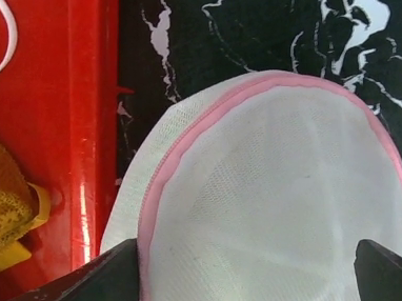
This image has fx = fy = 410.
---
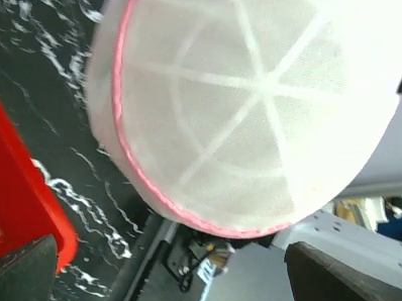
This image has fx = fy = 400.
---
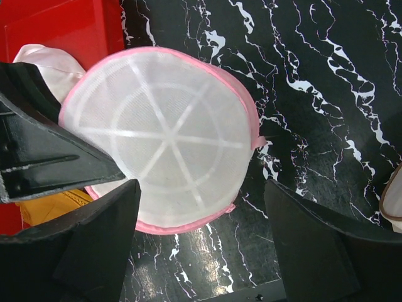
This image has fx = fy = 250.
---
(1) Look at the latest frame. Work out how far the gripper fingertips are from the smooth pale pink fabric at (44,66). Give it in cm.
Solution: 38.7 cm
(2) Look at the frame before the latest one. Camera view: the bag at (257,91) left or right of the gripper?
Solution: Right
